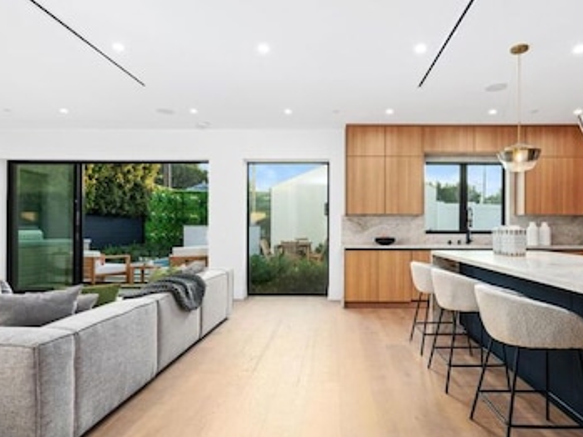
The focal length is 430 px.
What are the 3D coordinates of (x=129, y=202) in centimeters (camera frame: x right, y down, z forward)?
(-293, -29, 836)

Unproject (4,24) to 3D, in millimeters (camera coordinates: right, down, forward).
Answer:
(-2196, -1508, 3614)

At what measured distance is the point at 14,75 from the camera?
4.85 meters

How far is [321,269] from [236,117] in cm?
266

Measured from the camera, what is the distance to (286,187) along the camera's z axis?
7.08m

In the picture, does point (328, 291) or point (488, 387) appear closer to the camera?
point (488, 387)

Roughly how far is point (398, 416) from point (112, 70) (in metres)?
4.12

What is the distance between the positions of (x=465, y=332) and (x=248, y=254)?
378 cm

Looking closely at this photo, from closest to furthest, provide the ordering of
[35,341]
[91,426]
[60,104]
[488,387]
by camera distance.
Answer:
1. [35,341]
2. [91,426]
3. [488,387]
4. [60,104]

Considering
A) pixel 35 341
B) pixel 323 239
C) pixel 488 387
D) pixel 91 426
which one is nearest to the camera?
pixel 35 341

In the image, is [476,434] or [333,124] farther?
[333,124]

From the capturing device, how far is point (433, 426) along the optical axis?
231 cm

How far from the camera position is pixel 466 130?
6304 millimetres

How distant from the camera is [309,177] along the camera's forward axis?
701 cm

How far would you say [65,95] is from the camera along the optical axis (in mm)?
5485

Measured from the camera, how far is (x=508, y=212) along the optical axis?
21.4 feet

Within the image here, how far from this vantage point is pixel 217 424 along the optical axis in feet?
7.99

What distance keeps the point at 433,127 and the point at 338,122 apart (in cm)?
145

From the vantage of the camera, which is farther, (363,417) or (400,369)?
(400,369)

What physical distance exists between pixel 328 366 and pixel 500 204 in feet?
15.3

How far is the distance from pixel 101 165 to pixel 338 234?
4.33 metres

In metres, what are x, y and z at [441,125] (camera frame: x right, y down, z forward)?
(2.30, -1.40, 6.36)

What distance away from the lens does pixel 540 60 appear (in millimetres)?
3842
